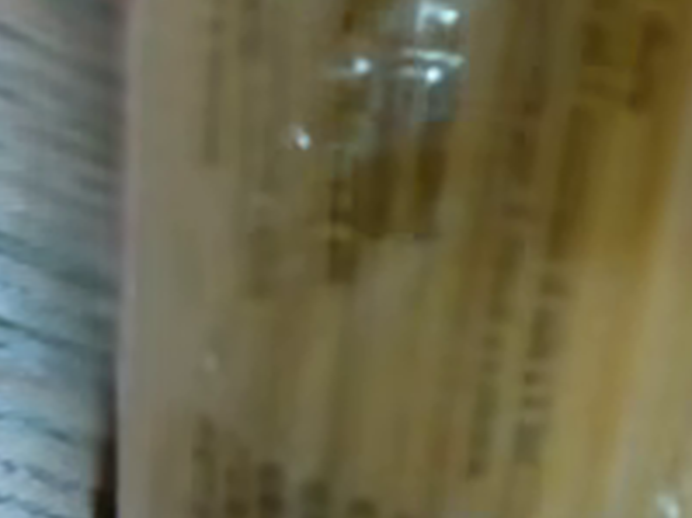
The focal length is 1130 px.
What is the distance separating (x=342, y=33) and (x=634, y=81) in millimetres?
17

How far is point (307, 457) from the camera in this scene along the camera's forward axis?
0.073 m

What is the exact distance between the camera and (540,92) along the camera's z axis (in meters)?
0.065

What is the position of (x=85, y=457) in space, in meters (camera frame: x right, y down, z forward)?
(-0.020, 0.016, 0.100)

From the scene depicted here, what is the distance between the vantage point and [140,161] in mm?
85

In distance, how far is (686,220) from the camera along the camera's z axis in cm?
6.5

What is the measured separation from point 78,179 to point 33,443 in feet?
0.078

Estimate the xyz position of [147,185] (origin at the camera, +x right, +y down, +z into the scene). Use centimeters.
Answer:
(-1.3, -0.5, 8.5)

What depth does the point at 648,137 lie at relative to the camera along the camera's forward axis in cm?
6.4

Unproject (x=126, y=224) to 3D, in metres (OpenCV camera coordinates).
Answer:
(-0.015, -0.003, 0.090)

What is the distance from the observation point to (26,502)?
0.335 feet

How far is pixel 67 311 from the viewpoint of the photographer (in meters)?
0.093

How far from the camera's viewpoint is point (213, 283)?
7.3cm

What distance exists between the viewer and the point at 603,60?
0.209ft
